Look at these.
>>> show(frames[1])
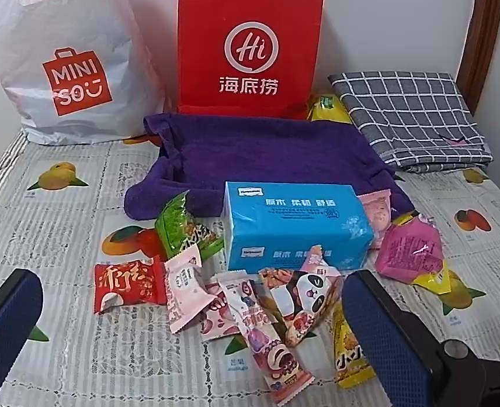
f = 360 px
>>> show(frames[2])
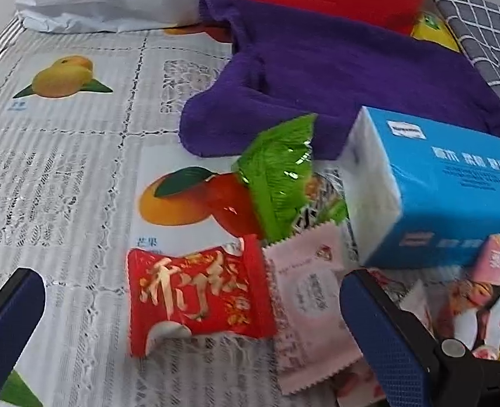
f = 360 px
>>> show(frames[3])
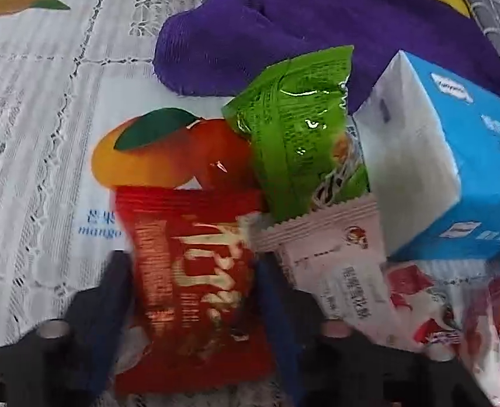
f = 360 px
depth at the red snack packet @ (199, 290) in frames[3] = 0.10 metres
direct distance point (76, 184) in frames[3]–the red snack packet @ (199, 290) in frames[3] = 0.07 metres
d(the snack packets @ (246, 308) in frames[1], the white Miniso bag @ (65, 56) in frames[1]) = 0.42 metres
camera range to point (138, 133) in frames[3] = 0.15 metres
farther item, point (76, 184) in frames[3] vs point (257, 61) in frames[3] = Point (257, 61) in frames[3]
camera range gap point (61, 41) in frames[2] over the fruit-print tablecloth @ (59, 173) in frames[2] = 0.10 metres
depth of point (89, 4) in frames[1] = 0.38 metres
